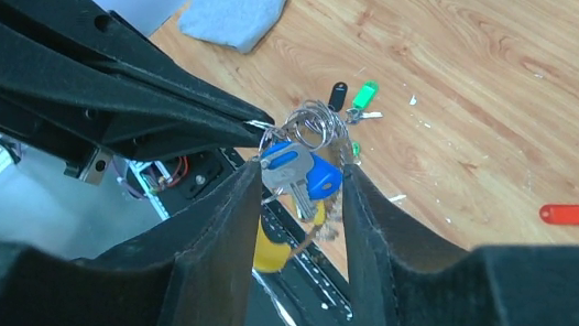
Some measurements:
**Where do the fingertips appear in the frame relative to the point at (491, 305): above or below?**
In the frame, the fingertips are above the point at (491, 305).

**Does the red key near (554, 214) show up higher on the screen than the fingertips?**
No.

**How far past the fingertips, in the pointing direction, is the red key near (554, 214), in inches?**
The forward offset of the red key near (554, 214) from the gripper's fingertips along the tool axis is 5.6 inches.

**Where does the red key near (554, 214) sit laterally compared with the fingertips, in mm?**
The left-right offset of the red key near (554, 214) with respect to the end effector is 266 millimeters to the right.

